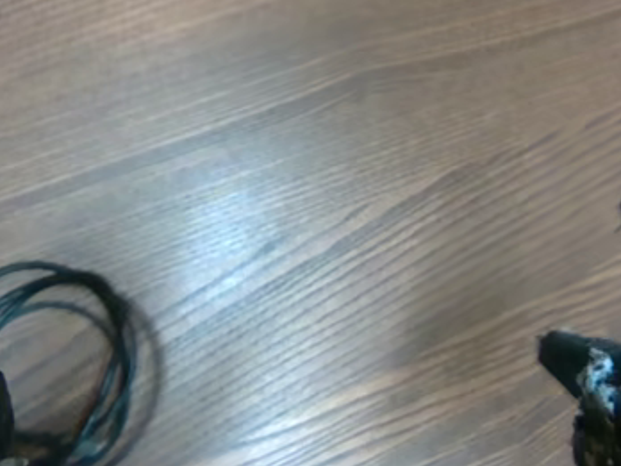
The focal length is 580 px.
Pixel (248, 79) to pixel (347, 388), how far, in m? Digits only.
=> 0.245
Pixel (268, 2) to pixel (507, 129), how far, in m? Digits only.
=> 0.228
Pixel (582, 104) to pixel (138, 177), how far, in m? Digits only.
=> 0.390
